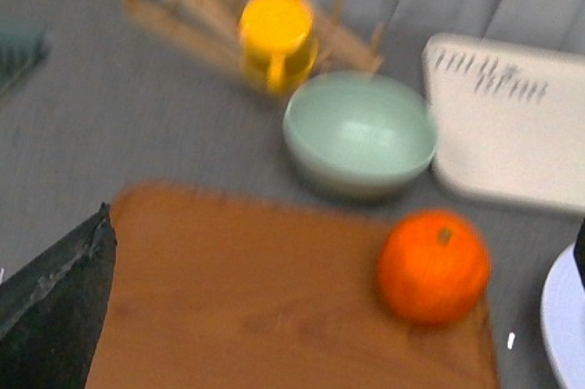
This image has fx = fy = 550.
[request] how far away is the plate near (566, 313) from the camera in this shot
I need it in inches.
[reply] About 15.5 in.
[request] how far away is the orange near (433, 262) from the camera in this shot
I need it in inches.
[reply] About 14.2 in.
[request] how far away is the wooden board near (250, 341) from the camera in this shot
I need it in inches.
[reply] About 14.7 in.
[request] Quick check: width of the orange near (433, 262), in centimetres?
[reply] I'd say 7.0 cm.
